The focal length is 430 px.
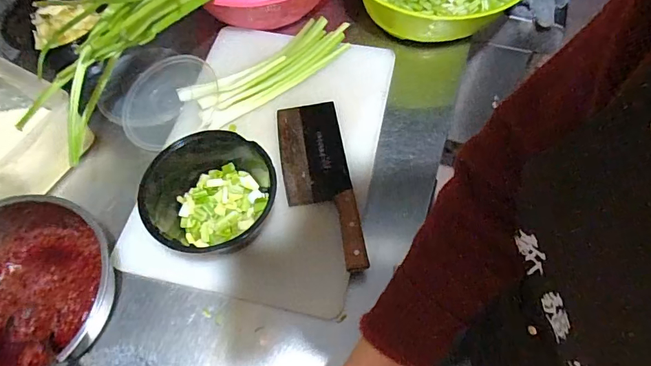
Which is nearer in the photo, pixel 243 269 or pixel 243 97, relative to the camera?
pixel 243 269

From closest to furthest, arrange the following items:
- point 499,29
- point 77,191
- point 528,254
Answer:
point 528,254
point 77,191
point 499,29

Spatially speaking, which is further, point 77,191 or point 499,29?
point 499,29

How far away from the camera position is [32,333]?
1.785 ft

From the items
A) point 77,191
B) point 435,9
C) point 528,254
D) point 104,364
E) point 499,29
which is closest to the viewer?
point 528,254

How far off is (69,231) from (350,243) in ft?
1.347

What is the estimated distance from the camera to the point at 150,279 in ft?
1.951

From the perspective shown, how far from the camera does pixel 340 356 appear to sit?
1.784 feet

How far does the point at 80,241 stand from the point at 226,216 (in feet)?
0.735

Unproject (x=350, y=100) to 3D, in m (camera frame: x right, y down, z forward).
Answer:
(0.043, -0.141, 0.728)

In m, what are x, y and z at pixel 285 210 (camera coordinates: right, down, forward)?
(-0.057, 0.040, 0.609)

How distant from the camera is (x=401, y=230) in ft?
2.289

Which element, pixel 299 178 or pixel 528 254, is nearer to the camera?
pixel 528 254

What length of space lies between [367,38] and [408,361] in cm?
60.1

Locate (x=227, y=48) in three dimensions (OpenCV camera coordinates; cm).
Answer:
(-18.9, -25.9, 82.5)

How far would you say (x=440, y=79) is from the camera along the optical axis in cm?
77.4

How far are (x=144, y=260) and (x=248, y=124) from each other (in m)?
0.257

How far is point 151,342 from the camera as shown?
1.822ft

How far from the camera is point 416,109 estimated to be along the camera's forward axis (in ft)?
2.389

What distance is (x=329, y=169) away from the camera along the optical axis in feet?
2.090

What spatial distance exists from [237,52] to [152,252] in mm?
432

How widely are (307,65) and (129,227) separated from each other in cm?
39.3

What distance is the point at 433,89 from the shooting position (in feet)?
2.493
